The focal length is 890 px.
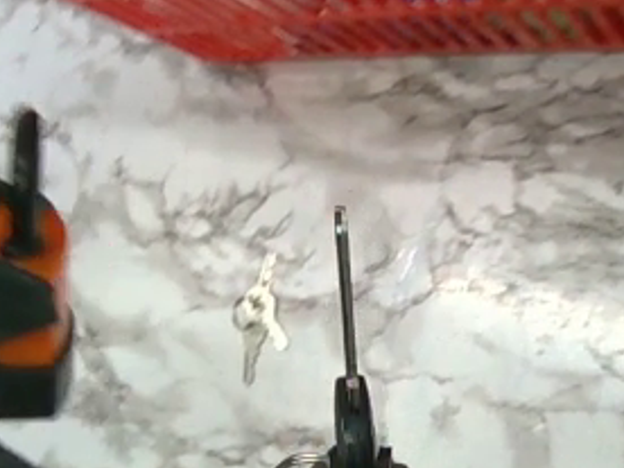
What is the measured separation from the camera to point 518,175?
455 millimetres

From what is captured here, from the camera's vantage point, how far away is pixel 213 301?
56.1 centimetres

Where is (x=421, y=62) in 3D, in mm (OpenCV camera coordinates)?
(63, -96, 515)

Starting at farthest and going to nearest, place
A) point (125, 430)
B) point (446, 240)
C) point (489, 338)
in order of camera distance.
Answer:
point (125, 430)
point (446, 240)
point (489, 338)

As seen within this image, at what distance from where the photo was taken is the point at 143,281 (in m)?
0.605

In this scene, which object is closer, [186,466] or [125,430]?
[186,466]

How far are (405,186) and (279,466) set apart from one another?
6.78 inches

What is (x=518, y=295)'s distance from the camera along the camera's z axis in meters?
0.436

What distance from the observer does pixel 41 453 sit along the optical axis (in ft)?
2.039

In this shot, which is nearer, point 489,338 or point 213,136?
point 489,338

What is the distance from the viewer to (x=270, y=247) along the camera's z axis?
0.545 m

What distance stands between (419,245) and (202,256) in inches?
6.32

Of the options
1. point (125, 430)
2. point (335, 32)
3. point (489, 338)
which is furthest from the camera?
point (125, 430)

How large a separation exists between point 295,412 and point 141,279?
16.4cm

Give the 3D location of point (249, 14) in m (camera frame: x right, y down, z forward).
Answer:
(-0.032, -0.116, 0.502)

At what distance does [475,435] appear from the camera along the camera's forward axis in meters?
0.427

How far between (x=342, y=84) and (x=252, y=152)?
7.4cm

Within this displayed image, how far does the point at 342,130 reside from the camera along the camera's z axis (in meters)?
0.537

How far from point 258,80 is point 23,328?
1.312ft

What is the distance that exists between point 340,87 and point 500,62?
0.105 m

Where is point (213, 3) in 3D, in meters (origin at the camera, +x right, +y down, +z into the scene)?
(-0.051, -0.120, 0.498)

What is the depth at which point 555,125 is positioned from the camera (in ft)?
1.480

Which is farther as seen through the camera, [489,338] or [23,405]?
[489,338]
